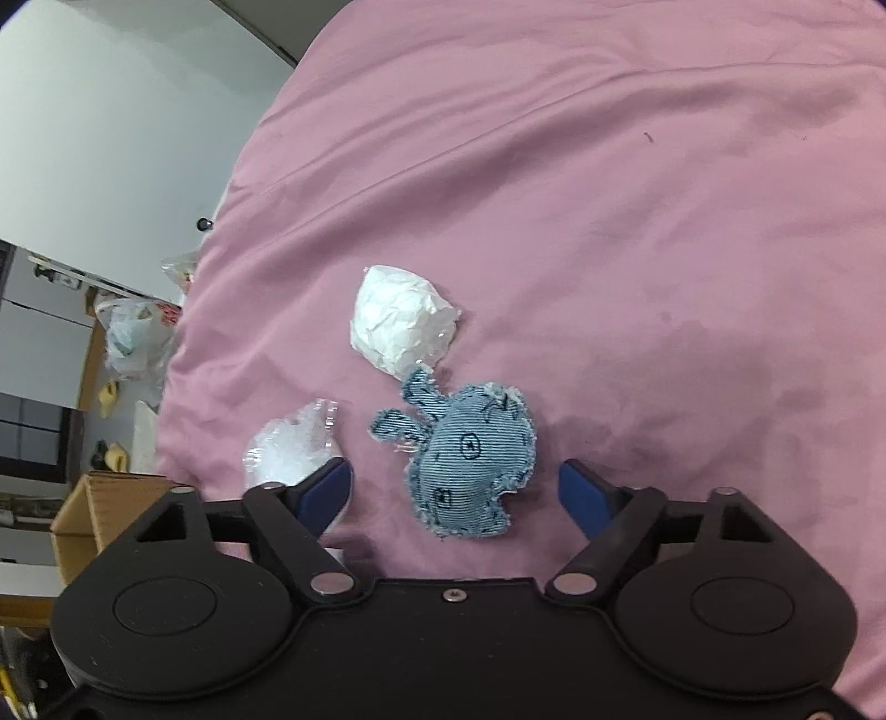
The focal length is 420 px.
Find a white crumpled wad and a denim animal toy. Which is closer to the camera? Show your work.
White crumpled wad: at (402, 327), depth ≈ 16.2 cm
Denim animal toy: at (471, 460), depth ≈ 14.0 cm
Compare the depths: 14.0 < 16.2
Closer: denim animal toy
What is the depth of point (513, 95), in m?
0.177
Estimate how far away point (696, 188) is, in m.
0.133
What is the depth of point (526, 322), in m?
0.160
